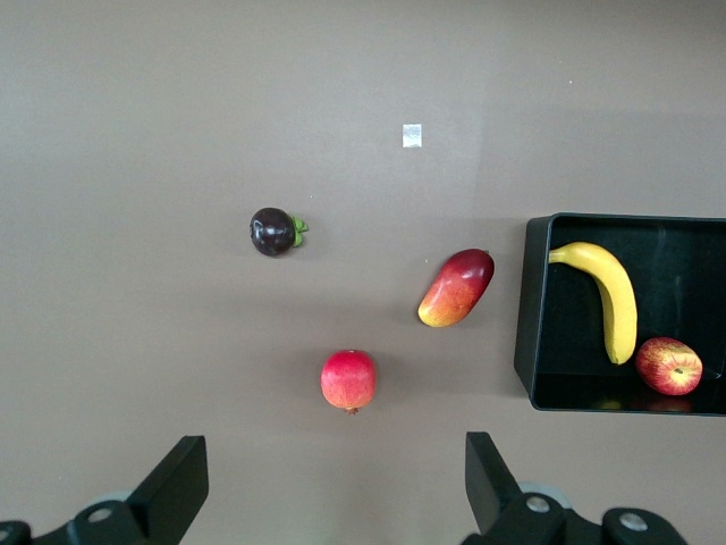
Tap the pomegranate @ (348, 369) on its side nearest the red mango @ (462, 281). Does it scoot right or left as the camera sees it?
left
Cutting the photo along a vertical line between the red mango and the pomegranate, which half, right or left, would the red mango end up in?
right
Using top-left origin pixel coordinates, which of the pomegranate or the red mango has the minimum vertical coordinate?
the red mango
